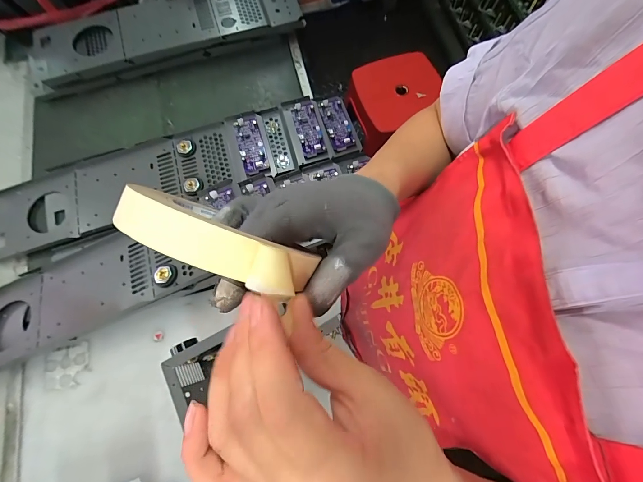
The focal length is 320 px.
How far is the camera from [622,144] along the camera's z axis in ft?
0.559

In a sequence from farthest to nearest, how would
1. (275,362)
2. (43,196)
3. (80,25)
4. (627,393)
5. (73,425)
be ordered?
(80,25) > (43,196) > (73,425) > (627,393) > (275,362)

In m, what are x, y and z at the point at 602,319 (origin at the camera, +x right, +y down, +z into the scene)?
(0.160, 0.044, 0.184)

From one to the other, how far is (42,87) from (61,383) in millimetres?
626

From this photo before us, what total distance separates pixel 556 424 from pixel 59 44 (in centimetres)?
105.1

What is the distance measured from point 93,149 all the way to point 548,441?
0.876 metres

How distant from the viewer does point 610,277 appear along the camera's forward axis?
0.172 metres

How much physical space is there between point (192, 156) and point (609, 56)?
628mm

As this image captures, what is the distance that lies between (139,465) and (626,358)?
654mm

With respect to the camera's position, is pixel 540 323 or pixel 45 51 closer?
pixel 540 323

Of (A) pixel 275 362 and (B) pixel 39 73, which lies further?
(B) pixel 39 73

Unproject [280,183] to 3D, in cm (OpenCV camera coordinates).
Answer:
(-7.3, -10.6, 58.4)

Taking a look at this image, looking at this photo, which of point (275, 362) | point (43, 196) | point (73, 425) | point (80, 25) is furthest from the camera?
point (80, 25)

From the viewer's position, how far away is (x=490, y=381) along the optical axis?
0.224 m

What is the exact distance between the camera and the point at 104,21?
73.0cm

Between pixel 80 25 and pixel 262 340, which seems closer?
pixel 262 340

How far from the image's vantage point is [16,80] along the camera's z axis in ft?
2.582

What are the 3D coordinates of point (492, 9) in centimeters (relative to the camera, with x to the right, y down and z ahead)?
(62.2, -84.4, 113.7)

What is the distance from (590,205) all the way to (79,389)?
74.9cm

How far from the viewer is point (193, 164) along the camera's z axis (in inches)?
25.10

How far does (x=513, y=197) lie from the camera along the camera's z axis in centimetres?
21.0

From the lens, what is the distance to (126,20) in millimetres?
727

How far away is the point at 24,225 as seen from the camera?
2.117 feet
